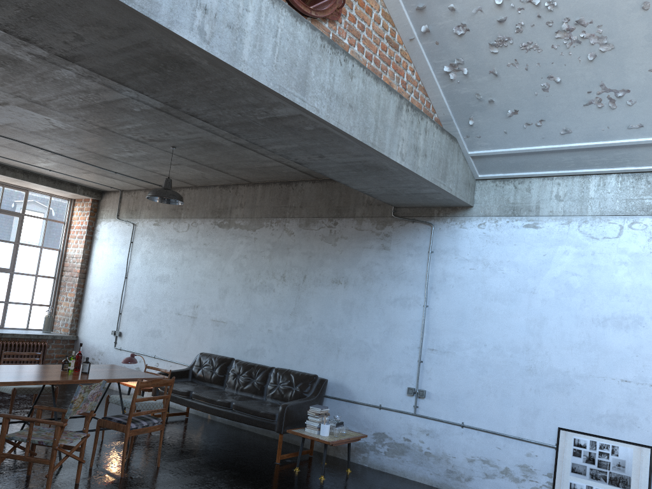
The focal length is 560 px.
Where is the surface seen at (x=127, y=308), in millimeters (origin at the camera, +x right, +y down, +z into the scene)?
(-3821, 1229, 10843)

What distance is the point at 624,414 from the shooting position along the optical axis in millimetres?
5729

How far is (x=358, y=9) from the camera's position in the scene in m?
5.07

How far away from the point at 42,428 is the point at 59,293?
7.22 meters

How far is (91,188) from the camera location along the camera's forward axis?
11.8 metres

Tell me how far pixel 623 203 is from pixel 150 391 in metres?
6.96

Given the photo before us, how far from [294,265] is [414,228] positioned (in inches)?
80.8

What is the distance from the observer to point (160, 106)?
240 inches

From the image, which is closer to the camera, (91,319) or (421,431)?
(421,431)

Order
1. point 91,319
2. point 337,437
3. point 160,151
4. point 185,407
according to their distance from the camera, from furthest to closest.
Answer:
point 91,319, point 185,407, point 160,151, point 337,437

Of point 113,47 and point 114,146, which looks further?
point 114,146

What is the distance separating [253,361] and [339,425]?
2153 mm

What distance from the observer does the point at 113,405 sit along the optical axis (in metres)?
9.20

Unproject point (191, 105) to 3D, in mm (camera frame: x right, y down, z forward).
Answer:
(-1084, -1120, 4545)

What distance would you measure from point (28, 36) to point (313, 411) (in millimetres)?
5011

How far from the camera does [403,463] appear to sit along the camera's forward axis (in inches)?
277

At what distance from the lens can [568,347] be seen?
20.2 ft

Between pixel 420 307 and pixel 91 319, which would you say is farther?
pixel 91 319

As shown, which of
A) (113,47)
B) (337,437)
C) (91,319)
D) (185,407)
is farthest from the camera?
(91,319)

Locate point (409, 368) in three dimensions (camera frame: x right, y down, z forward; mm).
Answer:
(1067, 1586, 7195)

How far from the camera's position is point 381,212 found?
7829 millimetres

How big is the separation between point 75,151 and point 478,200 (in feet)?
19.9

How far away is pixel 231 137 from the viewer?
697 cm
